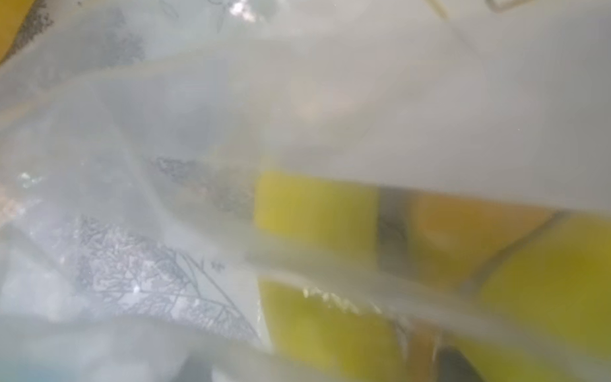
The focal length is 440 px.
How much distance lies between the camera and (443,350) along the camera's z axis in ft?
0.408

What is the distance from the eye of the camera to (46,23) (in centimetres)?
13.3

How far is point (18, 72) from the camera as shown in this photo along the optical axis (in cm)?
13.4

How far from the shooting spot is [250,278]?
0.474 ft

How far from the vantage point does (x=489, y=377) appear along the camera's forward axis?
0.430 ft

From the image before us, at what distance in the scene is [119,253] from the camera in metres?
0.150

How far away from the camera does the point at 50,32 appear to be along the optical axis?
13.3cm

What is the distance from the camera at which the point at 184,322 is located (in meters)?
0.151

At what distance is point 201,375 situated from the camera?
0.306 feet
